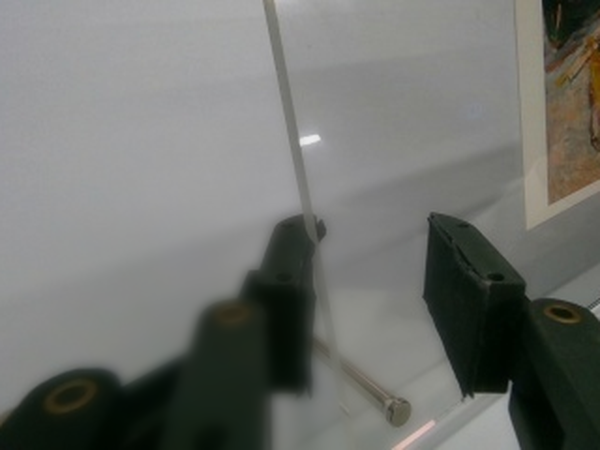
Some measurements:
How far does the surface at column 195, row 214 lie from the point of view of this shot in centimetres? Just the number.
19.9

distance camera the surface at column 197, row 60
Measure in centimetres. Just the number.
29.2

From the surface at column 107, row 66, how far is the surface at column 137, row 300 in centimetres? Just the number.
18.1

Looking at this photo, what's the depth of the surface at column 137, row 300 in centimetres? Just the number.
16.6

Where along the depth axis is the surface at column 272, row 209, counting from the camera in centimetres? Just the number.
20.8

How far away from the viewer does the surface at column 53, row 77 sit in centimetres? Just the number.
25.6

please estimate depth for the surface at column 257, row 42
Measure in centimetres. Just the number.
32.3

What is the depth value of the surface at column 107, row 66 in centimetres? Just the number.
27.3

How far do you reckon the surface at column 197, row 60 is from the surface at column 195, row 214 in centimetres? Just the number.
14.6

